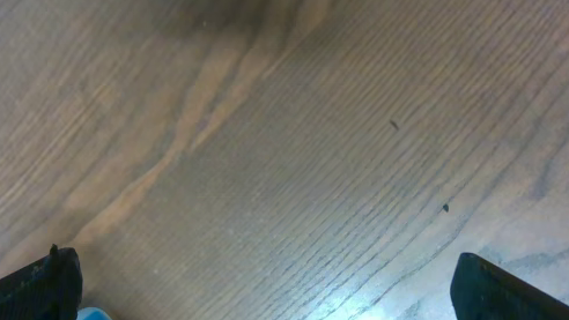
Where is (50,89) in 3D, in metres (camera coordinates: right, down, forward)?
(-0.186, -0.056, 0.285)

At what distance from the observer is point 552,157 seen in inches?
9.38

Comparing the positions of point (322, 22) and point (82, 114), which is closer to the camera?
point (322, 22)

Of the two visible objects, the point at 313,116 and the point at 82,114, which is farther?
the point at 82,114

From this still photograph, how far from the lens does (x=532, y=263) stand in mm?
245

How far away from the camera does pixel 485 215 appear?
0.25 meters

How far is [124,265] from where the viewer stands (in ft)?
0.94

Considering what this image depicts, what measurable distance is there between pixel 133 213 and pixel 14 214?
0.11m

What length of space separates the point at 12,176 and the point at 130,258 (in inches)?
4.82

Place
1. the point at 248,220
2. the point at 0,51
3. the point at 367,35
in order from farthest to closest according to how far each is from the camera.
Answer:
the point at 0,51 → the point at 248,220 → the point at 367,35

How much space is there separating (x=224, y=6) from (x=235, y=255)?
179mm

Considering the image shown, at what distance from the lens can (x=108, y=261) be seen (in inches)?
11.32

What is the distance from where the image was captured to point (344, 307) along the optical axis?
26.3cm

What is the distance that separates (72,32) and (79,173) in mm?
110

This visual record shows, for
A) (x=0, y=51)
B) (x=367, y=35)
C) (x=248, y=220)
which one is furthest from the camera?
(x=0, y=51)

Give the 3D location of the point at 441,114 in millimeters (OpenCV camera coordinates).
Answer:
(101, -29, 245)

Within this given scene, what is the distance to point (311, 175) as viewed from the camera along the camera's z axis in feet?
0.85

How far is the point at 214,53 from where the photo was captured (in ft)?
0.87

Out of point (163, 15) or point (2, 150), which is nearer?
point (163, 15)

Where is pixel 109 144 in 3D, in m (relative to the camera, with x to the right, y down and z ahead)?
(-0.135, -0.012, 0.281)

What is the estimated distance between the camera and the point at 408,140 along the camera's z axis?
0.25 meters

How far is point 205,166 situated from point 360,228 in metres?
0.12

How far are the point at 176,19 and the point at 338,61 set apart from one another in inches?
4.79
